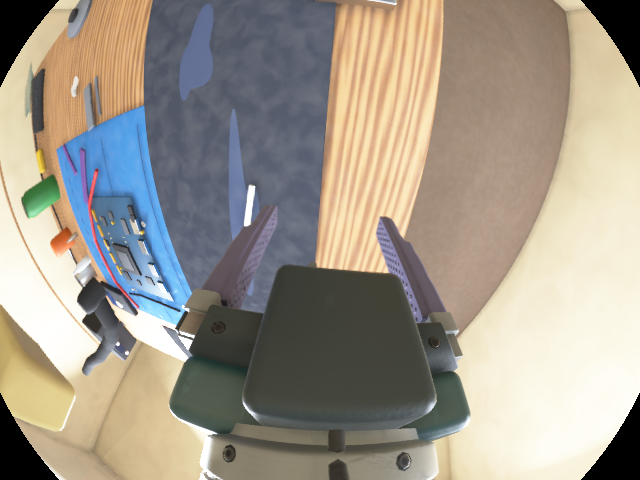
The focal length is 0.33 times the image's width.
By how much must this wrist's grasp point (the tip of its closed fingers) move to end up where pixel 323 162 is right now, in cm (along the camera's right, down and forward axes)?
(0.0, -13.0, 21.8)

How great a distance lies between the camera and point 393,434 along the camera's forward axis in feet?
0.094

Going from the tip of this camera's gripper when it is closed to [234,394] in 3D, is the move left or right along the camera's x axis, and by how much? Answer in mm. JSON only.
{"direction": "left", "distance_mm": 26}

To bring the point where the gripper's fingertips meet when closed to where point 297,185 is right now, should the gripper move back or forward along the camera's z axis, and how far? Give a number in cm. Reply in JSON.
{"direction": "forward", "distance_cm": 24.2}

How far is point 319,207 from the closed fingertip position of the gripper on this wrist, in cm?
27.2

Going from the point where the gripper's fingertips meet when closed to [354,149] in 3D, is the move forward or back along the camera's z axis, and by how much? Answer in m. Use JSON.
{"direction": "forward", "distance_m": 0.198}

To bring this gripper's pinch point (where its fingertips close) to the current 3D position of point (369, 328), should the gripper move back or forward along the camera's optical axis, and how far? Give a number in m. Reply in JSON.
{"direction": "back", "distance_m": 0.131}

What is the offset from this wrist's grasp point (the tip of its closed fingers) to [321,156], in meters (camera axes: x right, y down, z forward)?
(-0.003, -0.138, 0.205)

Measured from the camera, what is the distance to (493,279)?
141.0cm

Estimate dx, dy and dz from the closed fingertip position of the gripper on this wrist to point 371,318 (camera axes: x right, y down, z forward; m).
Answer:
(0.004, 0.031, -0.129)

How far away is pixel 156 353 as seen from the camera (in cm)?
193.6

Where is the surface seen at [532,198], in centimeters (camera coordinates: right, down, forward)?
(153.6, -30.0, 97.5)

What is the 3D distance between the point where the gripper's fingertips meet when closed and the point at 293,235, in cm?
31.6

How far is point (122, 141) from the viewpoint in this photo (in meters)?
0.359

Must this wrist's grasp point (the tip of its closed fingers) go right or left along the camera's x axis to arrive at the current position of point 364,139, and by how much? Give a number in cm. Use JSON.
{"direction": "right", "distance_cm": 7.5}

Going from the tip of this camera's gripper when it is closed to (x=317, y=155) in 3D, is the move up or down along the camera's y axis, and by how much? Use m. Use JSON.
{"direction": "up", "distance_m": 0.140}

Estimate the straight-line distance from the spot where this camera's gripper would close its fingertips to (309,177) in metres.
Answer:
0.254

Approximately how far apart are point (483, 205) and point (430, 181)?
44.5 centimetres

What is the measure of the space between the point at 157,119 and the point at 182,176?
15.9 centimetres

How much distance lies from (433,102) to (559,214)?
157.0cm
